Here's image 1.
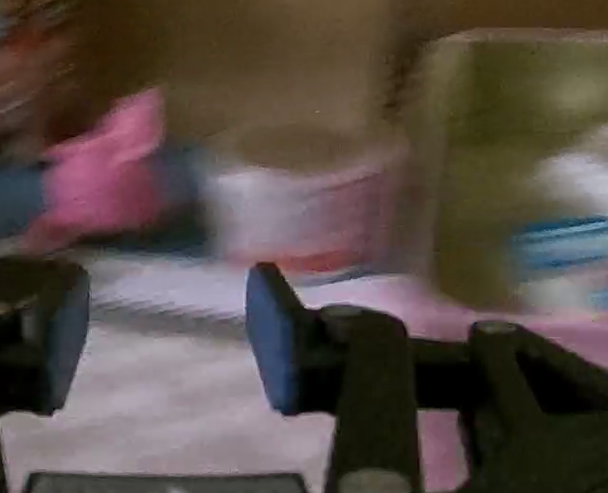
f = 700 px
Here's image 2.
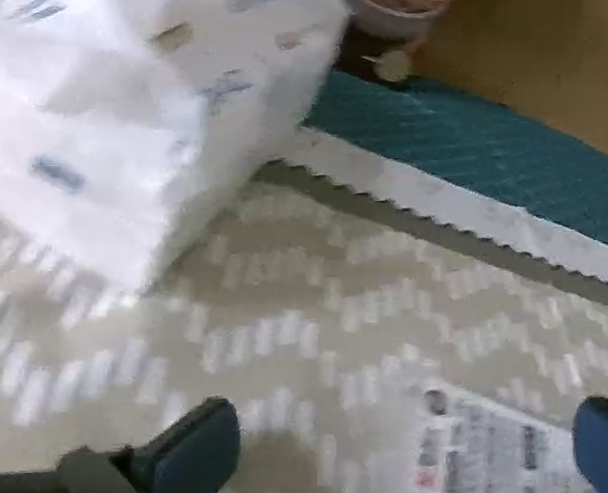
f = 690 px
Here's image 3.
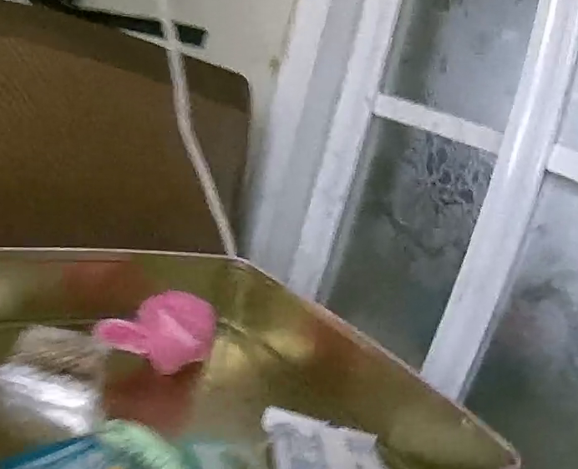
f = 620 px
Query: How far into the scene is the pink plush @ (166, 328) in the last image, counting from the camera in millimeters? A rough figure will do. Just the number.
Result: 423
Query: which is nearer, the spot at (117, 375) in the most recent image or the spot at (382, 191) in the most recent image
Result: spot at (117, 375) in the most recent image
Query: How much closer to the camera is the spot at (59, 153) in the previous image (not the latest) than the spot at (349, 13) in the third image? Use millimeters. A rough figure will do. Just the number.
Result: 428
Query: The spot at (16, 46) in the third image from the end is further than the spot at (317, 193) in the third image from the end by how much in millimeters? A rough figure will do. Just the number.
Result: 104
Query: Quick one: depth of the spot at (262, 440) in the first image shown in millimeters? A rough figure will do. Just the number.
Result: 250
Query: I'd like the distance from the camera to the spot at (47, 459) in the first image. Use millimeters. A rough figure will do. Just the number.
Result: 239
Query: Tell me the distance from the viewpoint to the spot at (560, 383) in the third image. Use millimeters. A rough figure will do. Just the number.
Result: 448
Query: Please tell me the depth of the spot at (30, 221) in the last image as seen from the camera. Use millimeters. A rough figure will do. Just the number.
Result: 438
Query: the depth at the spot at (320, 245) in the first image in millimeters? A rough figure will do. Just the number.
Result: 326
